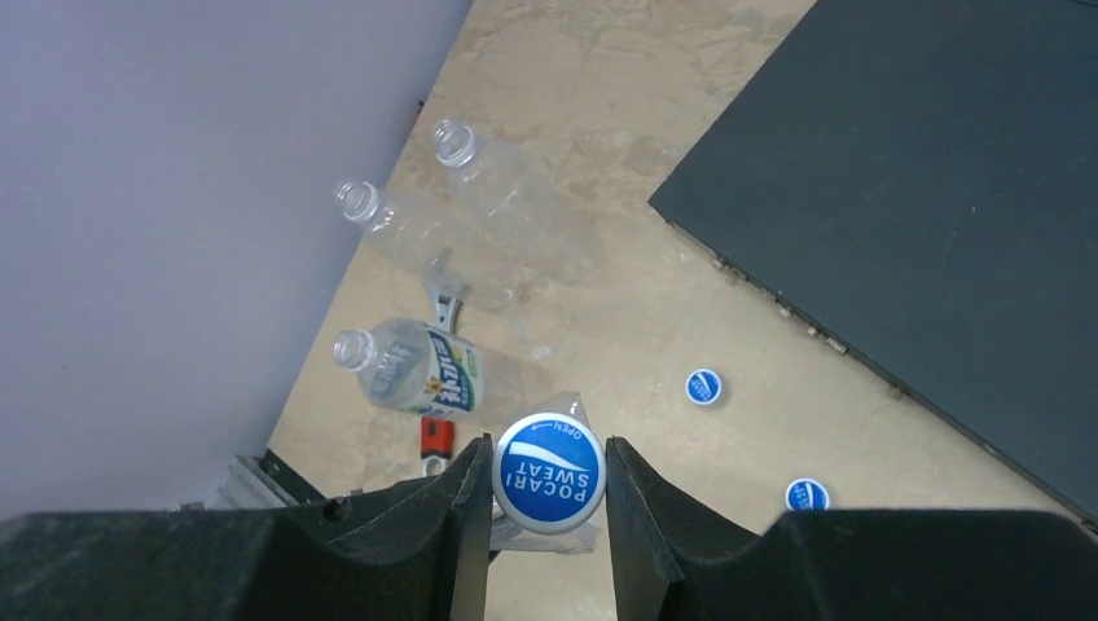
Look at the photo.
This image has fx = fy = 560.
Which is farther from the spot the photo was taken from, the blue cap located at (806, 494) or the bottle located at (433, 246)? The bottle is further away.
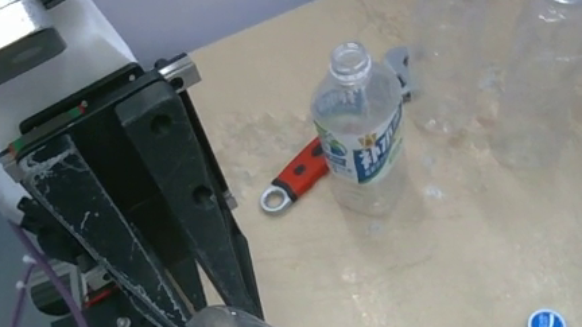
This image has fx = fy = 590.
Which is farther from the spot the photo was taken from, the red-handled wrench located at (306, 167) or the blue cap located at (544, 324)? The red-handled wrench is further away.
